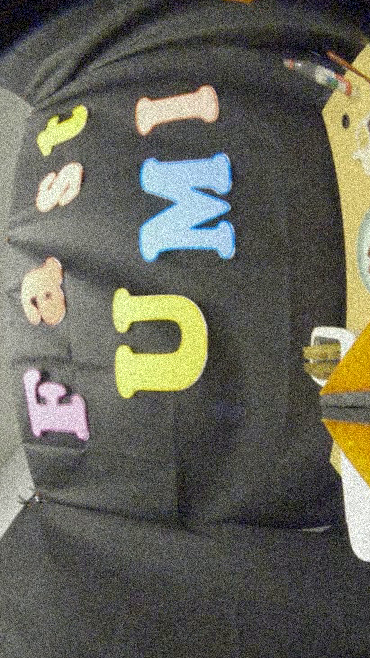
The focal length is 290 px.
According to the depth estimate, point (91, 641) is 417 mm from the camera.
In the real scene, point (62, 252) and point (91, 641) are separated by 1308 mm, point to point.
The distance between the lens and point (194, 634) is 474 mm.
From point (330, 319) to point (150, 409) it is 756 mm.
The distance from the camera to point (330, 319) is 830 mm.
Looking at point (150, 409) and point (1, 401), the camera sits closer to point (150, 409).
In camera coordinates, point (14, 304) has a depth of 1026 mm.
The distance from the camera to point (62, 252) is 949 mm.
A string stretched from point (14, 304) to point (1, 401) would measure 2355 mm.
